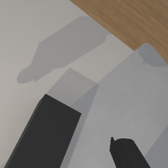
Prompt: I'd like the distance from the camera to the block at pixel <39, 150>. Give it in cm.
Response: 14cm

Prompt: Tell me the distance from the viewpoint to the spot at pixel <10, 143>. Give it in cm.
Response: 16cm

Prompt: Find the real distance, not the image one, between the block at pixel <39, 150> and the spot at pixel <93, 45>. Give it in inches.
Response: 5in

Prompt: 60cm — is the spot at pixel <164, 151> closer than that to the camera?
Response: yes

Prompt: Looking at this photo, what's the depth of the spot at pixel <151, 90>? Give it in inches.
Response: 10in

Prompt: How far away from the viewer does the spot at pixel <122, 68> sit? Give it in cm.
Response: 24cm

